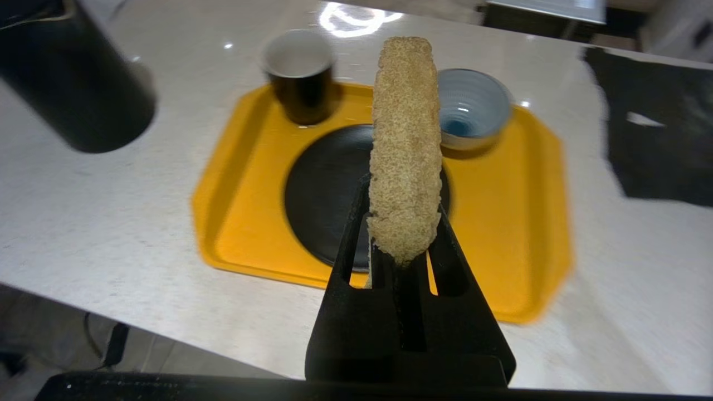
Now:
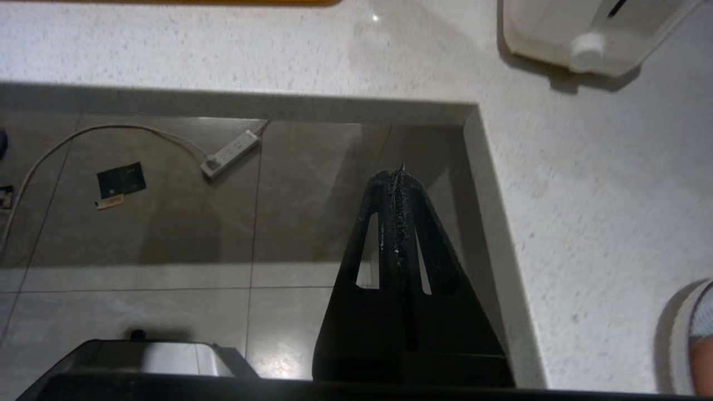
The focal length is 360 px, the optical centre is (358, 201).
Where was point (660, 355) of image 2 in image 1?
out of view
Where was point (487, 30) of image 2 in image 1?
out of view
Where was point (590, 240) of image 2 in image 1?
out of view
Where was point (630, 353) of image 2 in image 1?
out of view
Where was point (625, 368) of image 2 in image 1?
out of view
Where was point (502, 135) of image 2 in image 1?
out of view
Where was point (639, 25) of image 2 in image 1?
out of view
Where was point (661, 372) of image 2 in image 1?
out of view
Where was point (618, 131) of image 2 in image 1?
out of view
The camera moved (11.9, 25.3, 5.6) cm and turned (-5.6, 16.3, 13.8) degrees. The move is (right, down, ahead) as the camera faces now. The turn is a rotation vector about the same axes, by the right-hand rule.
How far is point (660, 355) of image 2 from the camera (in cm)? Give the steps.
In image 1: out of view, so can't triangulate
Estimated depth ≈ 25.0 cm
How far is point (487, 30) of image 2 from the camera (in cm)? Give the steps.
In image 1: out of view, so can't triangulate
Estimated depth ≈ 37.1 cm
